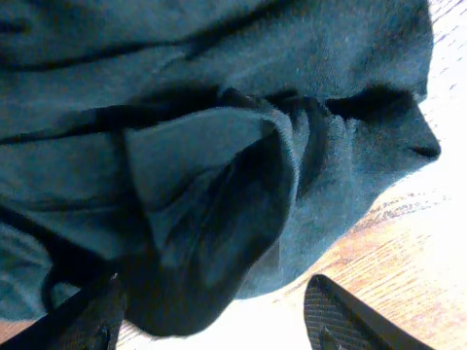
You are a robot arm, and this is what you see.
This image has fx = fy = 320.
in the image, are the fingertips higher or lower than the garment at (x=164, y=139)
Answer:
Lower
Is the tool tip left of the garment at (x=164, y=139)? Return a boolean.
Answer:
False
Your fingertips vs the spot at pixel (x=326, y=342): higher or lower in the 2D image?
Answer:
Higher
